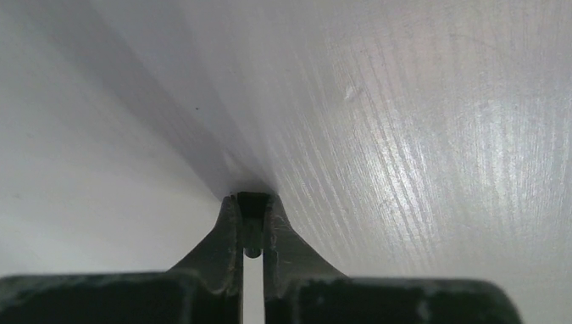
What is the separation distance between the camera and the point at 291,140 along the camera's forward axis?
0.127 meters

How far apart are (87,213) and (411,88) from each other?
14.5 centimetres

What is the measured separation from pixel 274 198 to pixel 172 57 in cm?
6.2

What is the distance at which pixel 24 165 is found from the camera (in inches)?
5.47

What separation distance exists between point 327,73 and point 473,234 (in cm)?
10.9

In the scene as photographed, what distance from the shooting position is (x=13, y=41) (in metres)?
0.100

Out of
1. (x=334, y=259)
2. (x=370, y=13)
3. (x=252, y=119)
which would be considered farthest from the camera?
(x=334, y=259)

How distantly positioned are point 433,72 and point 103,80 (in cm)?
10.0

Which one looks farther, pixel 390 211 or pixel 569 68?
pixel 390 211

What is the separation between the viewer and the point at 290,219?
162 mm

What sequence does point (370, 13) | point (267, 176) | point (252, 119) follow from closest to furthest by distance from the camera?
1. point (370, 13)
2. point (252, 119)
3. point (267, 176)

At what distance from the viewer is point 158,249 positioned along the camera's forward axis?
183mm

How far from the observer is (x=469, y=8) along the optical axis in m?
0.094

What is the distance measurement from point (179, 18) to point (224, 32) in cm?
1.3

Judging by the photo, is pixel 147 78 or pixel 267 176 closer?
pixel 147 78

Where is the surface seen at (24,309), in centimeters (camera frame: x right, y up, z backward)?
(-2.3, -1.3, -3.1)

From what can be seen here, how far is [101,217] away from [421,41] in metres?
0.150

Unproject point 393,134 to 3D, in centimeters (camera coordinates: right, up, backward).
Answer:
(3.6, 0.9, -12.5)

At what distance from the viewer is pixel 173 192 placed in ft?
0.492

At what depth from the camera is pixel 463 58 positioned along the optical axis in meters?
0.105

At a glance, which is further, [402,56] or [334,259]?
[334,259]

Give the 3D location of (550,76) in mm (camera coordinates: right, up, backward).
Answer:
(75, 24, -109)

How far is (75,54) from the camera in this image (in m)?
0.104
